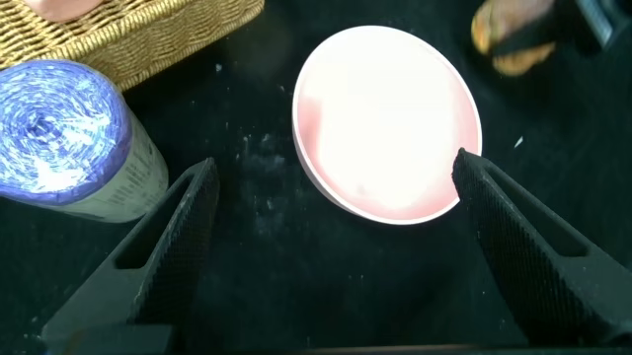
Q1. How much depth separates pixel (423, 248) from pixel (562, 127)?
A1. approx. 0.082 m

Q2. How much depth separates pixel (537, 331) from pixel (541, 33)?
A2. approx. 0.177 m

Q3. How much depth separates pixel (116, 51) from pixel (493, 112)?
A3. approx. 0.143 m

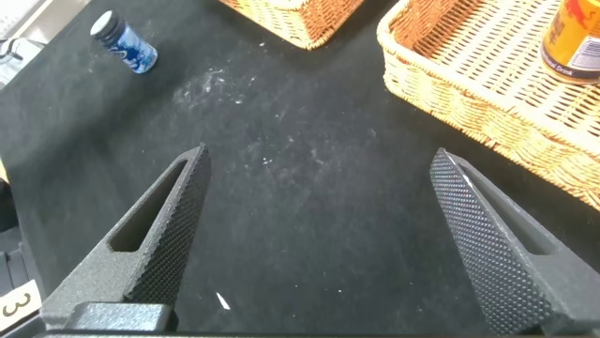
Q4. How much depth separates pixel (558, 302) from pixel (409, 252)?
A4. approx. 0.196 m

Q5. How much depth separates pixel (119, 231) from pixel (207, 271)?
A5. approx. 0.230 m

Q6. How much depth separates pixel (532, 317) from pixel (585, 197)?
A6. approx. 0.156 m

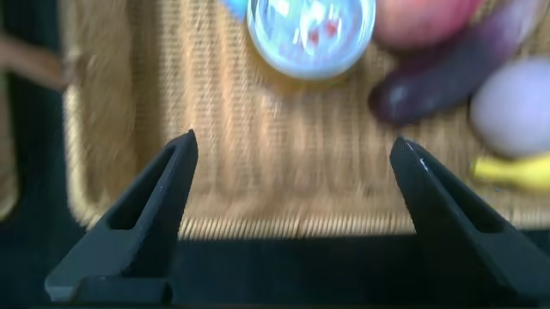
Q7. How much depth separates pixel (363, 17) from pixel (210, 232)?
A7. approx. 0.034 m

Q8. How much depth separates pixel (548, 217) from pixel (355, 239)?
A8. approx. 0.069 m

